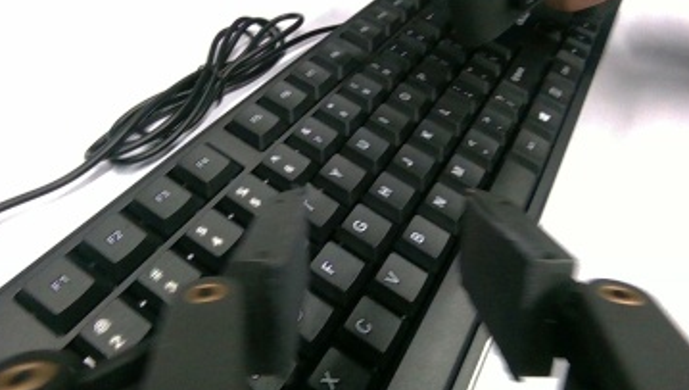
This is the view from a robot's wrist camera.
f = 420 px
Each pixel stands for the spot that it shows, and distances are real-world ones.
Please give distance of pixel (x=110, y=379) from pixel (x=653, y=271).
~20.4 cm.
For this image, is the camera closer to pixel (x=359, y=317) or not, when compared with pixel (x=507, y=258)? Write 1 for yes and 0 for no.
0
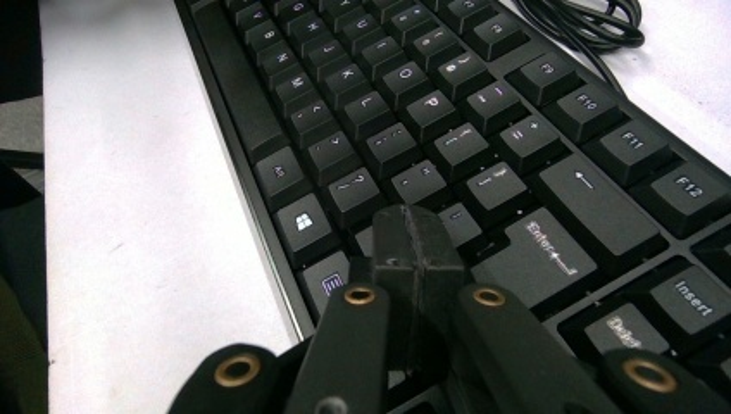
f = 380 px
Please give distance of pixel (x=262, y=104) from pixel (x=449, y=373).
~12.5 cm.
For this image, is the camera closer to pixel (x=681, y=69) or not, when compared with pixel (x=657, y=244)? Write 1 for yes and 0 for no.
0
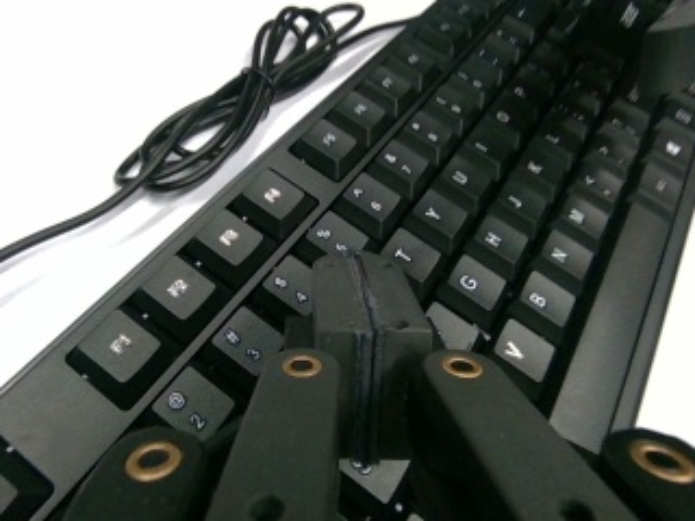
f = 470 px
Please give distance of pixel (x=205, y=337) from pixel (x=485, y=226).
~8.8 cm.
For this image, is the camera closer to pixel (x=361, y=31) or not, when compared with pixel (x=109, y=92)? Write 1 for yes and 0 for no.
0
